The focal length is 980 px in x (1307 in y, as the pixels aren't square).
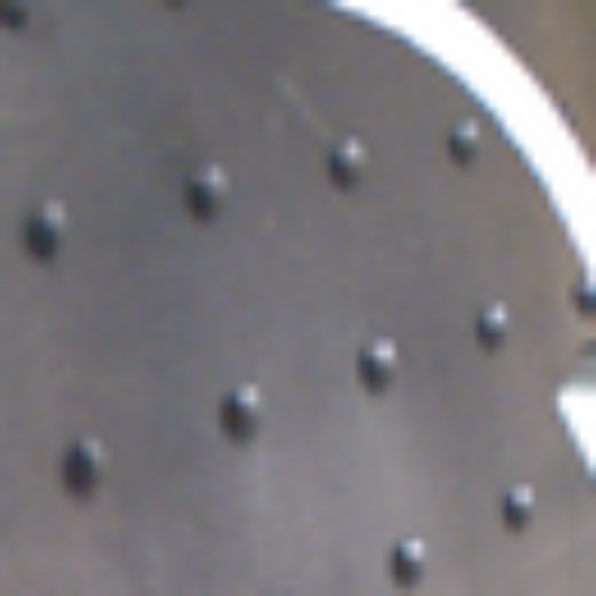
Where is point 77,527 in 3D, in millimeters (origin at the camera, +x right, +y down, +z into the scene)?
(-30, 23, 128)

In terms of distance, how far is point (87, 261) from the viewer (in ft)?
0.432

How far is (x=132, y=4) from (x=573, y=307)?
0.090 metres

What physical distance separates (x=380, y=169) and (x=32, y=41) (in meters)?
0.057

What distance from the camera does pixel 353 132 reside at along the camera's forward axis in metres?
0.154

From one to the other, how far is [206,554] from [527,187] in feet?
0.253

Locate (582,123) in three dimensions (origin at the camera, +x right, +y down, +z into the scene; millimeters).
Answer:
(54, -25, 180)

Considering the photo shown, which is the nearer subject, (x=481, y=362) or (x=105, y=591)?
(x=105, y=591)

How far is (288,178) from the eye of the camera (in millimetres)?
148

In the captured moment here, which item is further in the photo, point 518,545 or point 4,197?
point 518,545

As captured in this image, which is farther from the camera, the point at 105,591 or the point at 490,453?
the point at 490,453

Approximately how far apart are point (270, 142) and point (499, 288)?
0.047 meters

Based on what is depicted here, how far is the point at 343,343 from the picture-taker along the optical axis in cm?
15.0

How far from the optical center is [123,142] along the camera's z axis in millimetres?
135

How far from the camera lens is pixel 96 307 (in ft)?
0.432

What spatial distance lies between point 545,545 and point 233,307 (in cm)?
6.8

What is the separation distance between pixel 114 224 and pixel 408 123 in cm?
5.2

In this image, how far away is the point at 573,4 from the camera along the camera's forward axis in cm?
18.1

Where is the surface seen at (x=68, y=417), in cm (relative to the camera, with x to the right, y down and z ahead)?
(-3.1, 1.2, 12.8)

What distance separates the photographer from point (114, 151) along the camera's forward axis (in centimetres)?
13.4

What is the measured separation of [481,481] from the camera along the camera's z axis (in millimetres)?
162
